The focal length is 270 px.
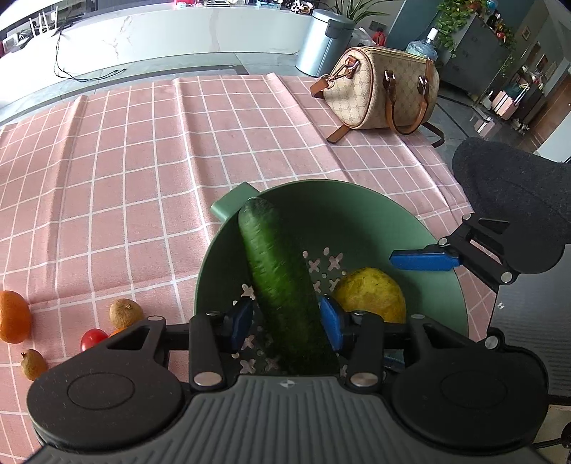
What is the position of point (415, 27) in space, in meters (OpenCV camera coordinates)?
(1.154, -1.897, 1.612)

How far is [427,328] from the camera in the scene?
84 mm

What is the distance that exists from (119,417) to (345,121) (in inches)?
16.36

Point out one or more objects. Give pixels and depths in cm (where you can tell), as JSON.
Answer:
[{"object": "green colander", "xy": [420, 228], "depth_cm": 19.9}, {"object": "cucumber", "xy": [286, 281], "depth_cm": 15.3}, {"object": "red tomato", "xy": [92, 338]}]

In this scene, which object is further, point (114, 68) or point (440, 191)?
point (114, 68)

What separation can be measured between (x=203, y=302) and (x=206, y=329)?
0.161ft

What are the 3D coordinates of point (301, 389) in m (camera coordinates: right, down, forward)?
(0.004, 0.036, 0.057)

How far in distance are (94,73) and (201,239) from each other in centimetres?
149.8

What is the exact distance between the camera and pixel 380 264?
23.3 cm

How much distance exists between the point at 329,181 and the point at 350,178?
14.0 cm

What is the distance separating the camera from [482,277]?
12.5cm

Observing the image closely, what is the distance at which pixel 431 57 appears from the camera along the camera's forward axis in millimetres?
1572

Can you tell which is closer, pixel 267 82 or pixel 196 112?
pixel 196 112

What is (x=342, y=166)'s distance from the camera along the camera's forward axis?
325 millimetres

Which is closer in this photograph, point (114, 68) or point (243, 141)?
point (243, 141)

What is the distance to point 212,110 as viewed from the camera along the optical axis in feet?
1.075

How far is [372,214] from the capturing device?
21.2cm

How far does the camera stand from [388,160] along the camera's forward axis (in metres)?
0.368
